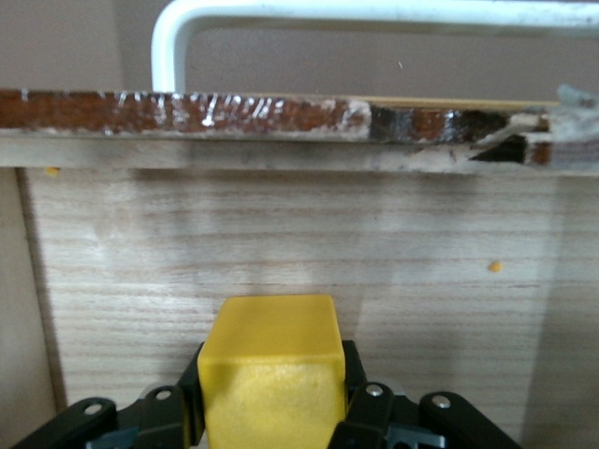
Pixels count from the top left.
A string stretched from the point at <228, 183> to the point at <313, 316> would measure 66 mm.
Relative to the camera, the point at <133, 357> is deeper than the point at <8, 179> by 29 mm.
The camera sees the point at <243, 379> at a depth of 117 mm.
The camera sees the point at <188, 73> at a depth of 244 mm.
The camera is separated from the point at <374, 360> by 181 mm.
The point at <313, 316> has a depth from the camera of 144 mm.
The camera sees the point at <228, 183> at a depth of 155 mm.
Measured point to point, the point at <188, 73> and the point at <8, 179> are 136 mm apart.
